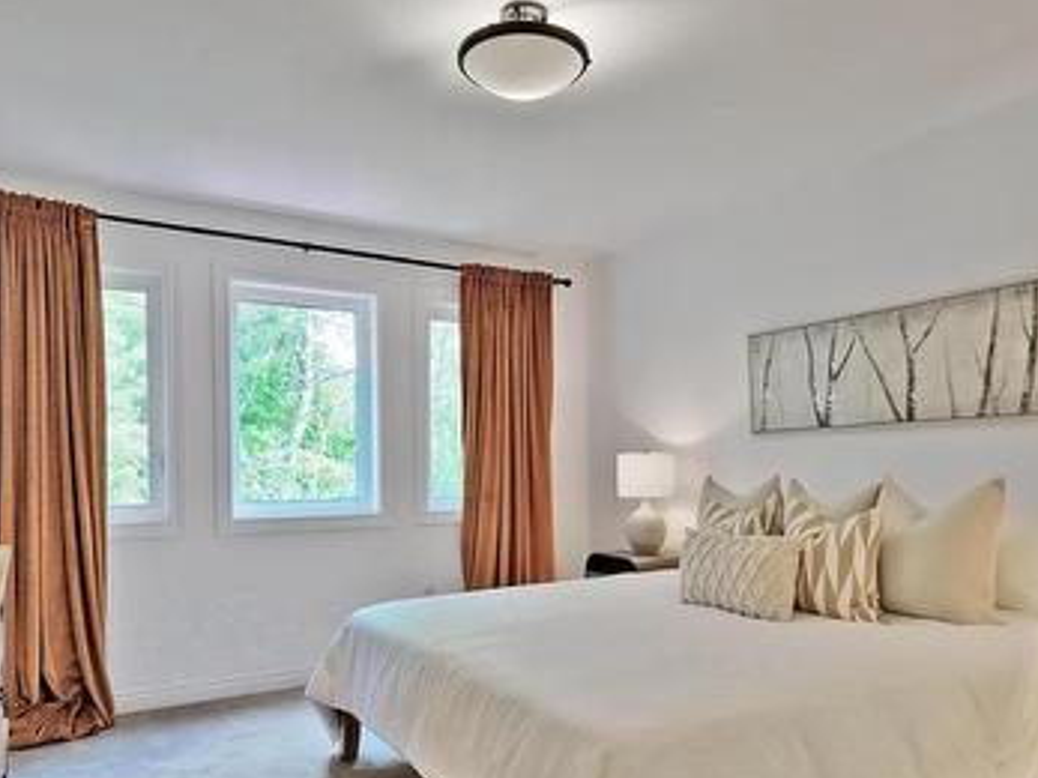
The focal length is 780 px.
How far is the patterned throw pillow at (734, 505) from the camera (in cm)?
318.4
